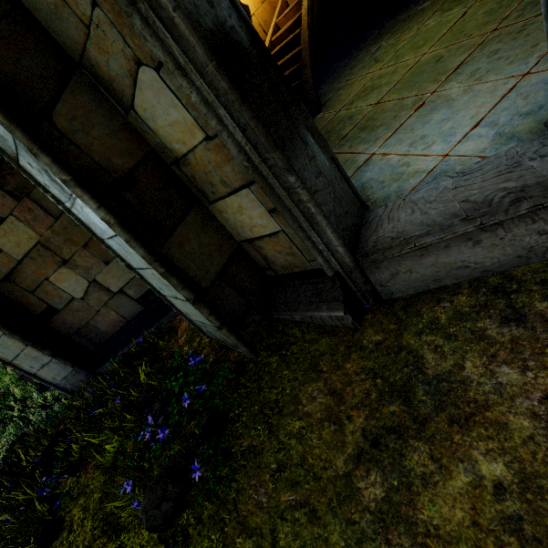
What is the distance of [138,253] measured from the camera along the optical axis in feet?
7.23

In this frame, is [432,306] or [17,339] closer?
[432,306]

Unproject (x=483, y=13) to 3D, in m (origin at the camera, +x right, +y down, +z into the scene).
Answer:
(3.12, -3.87, 4.36)

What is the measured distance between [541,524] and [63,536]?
4.00 metres

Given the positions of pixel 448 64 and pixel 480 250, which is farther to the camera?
pixel 448 64

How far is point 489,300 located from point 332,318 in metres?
1.17

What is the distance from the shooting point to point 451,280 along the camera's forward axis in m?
2.33

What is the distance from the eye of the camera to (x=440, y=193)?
228 cm

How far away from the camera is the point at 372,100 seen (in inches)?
198

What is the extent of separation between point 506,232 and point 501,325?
0.61m

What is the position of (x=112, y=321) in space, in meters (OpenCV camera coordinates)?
(-2.78, 0.82, 5.02)

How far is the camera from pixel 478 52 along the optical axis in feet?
12.4

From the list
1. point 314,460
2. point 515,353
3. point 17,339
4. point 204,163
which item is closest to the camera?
point 515,353

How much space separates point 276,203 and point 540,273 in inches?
73.7

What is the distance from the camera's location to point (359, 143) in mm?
4331

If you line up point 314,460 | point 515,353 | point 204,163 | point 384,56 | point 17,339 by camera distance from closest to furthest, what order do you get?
1. point 515,353
2. point 314,460
3. point 204,163
4. point 17,339
5. point 384,56

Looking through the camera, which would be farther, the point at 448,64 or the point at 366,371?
the point at 448,64

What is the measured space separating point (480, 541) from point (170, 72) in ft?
9.39

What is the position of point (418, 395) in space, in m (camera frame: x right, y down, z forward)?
(0.96, 0.81, 1.94)

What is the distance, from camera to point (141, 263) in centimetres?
252

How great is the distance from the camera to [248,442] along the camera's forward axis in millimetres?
2294

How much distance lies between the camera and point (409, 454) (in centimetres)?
175

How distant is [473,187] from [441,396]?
4.84 ft
